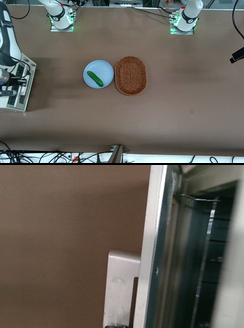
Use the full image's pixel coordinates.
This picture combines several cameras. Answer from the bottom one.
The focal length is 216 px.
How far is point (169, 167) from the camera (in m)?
0.123
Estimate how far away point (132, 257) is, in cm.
16.8
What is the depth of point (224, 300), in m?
0.125
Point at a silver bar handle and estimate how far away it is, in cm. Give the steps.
Location: (118, 288)
Opposite edges: (105, 290), (132, 292)
Size in the image = √((132 − 105)² + (292 − 290)²) = 27 px
True size ≈ 2.2 cm
Distance from the camera = focal length × true size ÷ size in the image = 216 × 2.2 ÷ 27 = 17.6 cm
